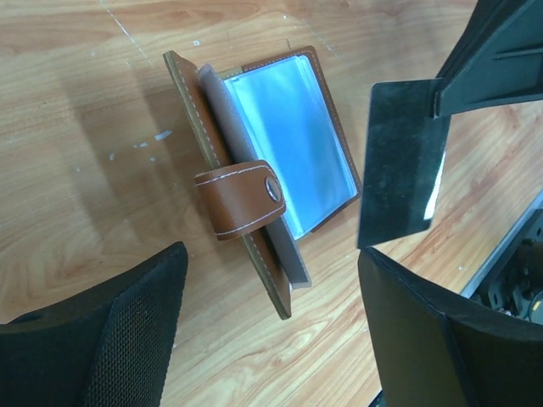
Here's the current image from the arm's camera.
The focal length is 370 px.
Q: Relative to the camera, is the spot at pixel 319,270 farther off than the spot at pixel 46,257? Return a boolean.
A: True
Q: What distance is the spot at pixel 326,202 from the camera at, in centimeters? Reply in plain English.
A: The spot at pixel 326,202 is at a depth of 22.4 centimeters.
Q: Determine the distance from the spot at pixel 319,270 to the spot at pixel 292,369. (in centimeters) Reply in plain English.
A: From the spot at pixel 319,270 to the spot at pixel 292,369 it is 6.0 centimeters.
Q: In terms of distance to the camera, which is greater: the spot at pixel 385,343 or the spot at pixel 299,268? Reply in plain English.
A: Ranking the spot at pixel 385,343 and the spot at pixel 299,268 by depth, the farther comes out as the spot at pixel 299,268.
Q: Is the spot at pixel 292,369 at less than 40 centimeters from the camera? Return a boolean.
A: True
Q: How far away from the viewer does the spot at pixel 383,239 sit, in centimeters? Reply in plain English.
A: The depth at the spot at pixel 383,239 is 19.0 centimeters.
